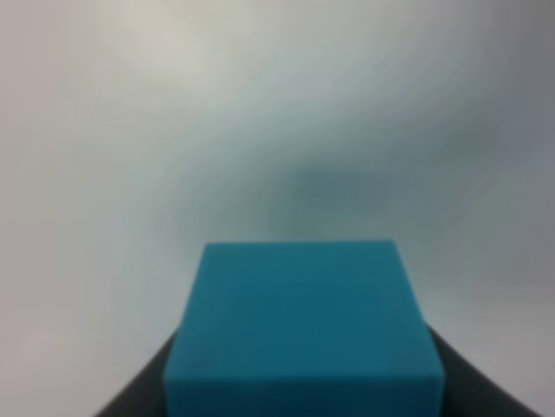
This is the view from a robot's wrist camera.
**Question:** please estimate depth for the spot at [50, 360]
[A] 27.2 centimeters
[B] 11.6 centimeters
[C] 17.8 centimeters
[D] 7.6 centimeters
**Answer:** C

**Question:** Find the real distance, not the image one, between the spot at [474, 198] and the spot at [376, 29].
[A] 3.4 centimeters
[B] 5.4 centimeters
**Answer:** B

**Question:** How far away does the spot at [244, 126] sit from the point where this was shot?
[A] 14.3 centimeters
[B] 8.7 centimeters
**Answer:** A

**Question:** Estimate how far from the lens the spot at [376, 29] is.
[A] 44.9 centimeters
[B] 82.4 centimeters
[C] 24.5 centimeters
[D] 13.3 centimeters
**Answer:** D

**Question:** What is the Euclidean distance between the spot at [169, 21] and the spot at [244, 126]?
[A] 1.6 centimeters
[B] 3.2 centimeters
**Answer:** B

